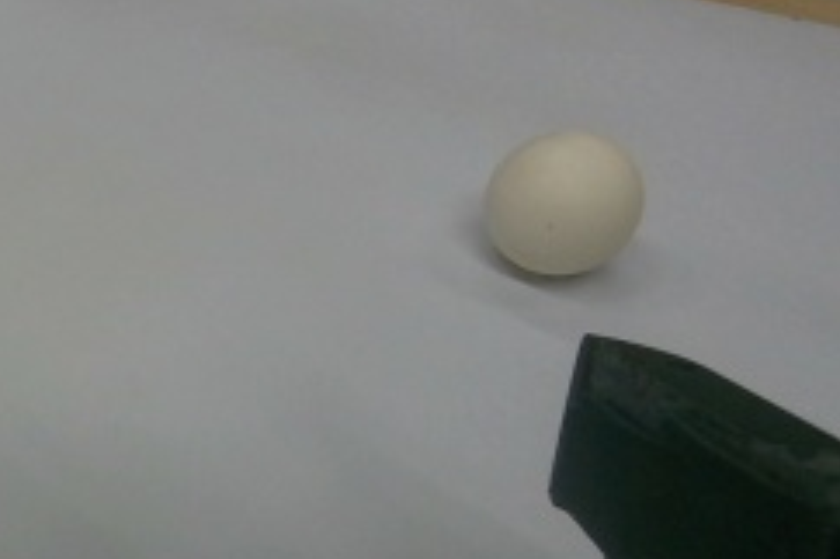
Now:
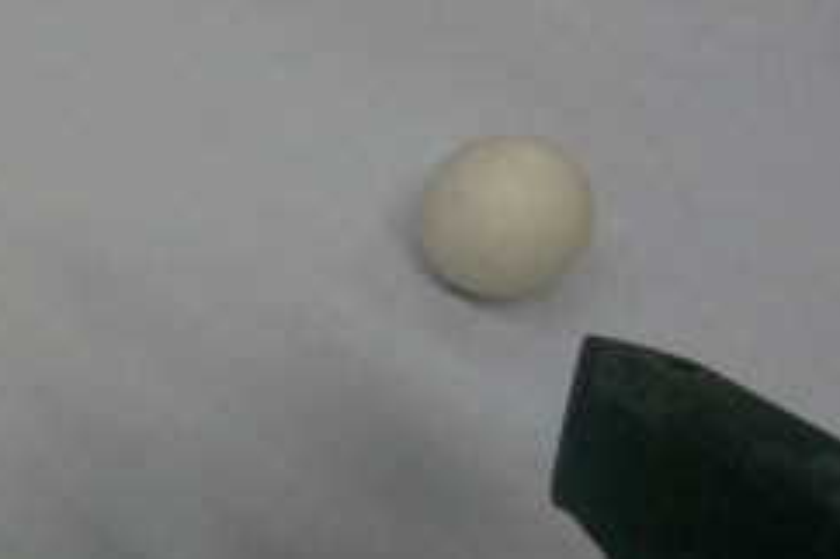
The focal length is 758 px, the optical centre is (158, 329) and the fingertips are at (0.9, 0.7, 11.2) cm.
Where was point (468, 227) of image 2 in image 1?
[531, 200]
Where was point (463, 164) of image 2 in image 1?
[526, 153]
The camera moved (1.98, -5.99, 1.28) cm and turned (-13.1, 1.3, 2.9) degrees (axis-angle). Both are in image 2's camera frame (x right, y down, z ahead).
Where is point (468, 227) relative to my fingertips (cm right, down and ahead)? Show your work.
Match in image 1: (531, 200)
Lens distortion: small
Without the rotation = (531, 200) rotated by (13.1, -1.3, -2.9) degrees = (524, -6)
Disparity in y = -6 - 227 = -233 px
Pixels from centre = -6 - 329 = -335 px
Depth = (focal length * move down - pixels from centre * move ahead) / disparity = (758 * (-5.99) - (-335) * 1.28) / (-233) = (-4540.42 - (-428.8)) / (-233) = -4111.62 / (-233) = 17.6 cm
Right of the camera = (x - centre x) * depth / focal length = (468 - 158) * 17.6 / 758 = 7.2 cm
Down from the camera = (y - centre y) * depth / focal length = (227 - 329) * 17.6 / 758 = -2.4 cm
From the fingertips = (right, down, depth) - fingertips = (7.2, -2.4, 17.6) - (0.9, 0.7, 11.2) = (6.3, -3.1, 6.4) cm
Between the fingers? no
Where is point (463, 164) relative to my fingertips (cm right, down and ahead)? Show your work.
Match in image 1: (526, 153)
Lens distortion: small
Without the rotation = (526, 153) rotated by (13.1, -1.3, -2.9) degrees = (521, -60)
Disparity in y = -60 - 164 = -224 px
Pixels from centre = -60 - 329 = -389 px
Depth = (focal length * move down - pixels from centre * move ahead) / disparity = (758 * (-5.99) - (-389) * 1.28) / (-224) = (-4540.42 - (-497.92)) / (-224) = -4042.5 / (-224) = 18.0 cm
Right of the camera = (x - centre x) * depth / focal length = (463 - 158) * 18.0 / 758 = 7.2 cm
Down from the camera = (y - centre y) * depth / focal length = (164 - 329) * 18.0 / 758 = -3.9 cm
From the fingertips = (right, down, depth) - fingertips = (7.2, -3.9, 18.0) - (0.9, 0.7, 11.2) = (6.3, -4.6, 6.8) cm
Between the fingers? no
